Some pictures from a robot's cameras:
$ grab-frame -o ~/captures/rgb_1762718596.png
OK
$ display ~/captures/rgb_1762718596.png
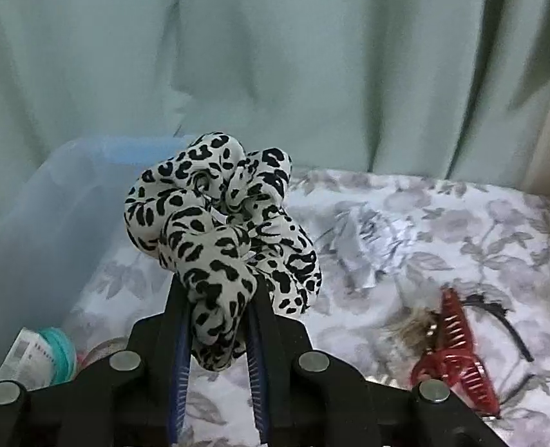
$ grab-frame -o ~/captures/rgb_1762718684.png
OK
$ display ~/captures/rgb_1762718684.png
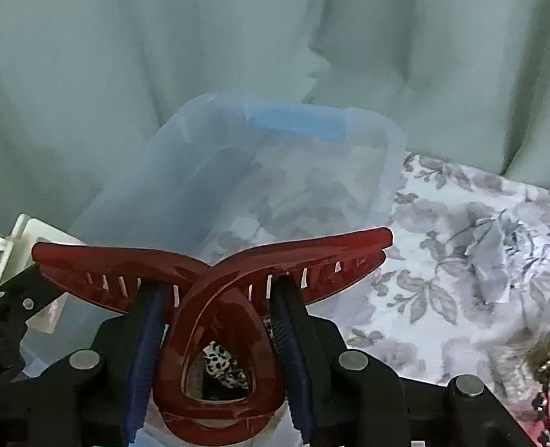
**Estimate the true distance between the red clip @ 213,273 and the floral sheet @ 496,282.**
343 millimeters

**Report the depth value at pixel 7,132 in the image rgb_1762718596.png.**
359 millimeters

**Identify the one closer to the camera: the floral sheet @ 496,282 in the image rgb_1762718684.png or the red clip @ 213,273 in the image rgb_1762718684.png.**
The red clip

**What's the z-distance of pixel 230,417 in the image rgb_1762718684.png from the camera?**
94 millimeters

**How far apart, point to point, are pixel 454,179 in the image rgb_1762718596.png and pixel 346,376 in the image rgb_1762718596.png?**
509 millimeters

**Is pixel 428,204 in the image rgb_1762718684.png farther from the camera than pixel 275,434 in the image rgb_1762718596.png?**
Yes

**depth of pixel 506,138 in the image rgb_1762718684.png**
432 millimeters

